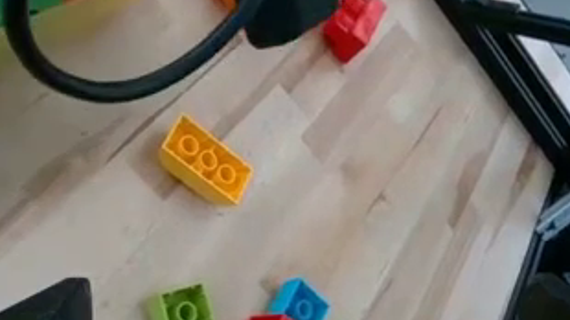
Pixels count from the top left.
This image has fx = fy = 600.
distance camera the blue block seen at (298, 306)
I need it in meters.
About 0.402 m
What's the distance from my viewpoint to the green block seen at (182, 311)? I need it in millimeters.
About 355 mm
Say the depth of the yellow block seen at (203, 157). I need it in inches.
About 15.7 in
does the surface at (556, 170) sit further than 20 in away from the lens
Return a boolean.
True
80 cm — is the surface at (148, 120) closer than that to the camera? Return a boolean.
True
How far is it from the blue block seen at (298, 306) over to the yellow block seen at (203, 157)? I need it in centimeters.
About 12.0 cm
